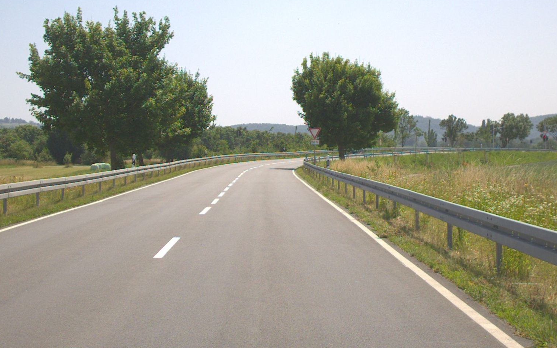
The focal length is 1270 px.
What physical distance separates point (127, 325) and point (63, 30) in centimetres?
6299

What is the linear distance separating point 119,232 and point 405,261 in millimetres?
6835

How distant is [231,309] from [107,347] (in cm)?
239

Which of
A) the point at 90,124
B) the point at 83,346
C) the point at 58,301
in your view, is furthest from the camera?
the point at 90,124

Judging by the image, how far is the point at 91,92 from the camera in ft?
236

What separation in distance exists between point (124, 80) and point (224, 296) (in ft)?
191

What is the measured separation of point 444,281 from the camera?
14.7 m

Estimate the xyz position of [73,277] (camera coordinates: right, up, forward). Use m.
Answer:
(-2.38, -1.20, 14.76)

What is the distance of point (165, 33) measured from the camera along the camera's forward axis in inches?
2916

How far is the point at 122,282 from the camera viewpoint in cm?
1440

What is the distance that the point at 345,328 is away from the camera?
10.8m

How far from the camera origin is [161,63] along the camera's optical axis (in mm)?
73517

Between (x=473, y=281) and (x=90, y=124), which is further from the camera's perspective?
(x=90, y=124)

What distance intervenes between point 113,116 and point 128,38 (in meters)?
4.51

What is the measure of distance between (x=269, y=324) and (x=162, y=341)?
1.27 meters

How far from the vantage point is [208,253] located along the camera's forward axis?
18.1m

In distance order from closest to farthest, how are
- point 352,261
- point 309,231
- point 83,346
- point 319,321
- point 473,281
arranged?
point 83,346
point 319,321
point 473,281
point 352,261
point 309,231

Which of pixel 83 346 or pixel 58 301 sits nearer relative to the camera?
pixel 83 346

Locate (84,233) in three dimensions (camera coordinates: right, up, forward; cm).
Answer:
(-340, -103, 2225)

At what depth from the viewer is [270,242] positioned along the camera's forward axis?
800 inches

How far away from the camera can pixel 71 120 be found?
74.1 m

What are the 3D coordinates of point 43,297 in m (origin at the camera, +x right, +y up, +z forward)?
(-2.38, -1.25, 12.89)

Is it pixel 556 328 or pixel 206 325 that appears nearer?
pixel 556 328
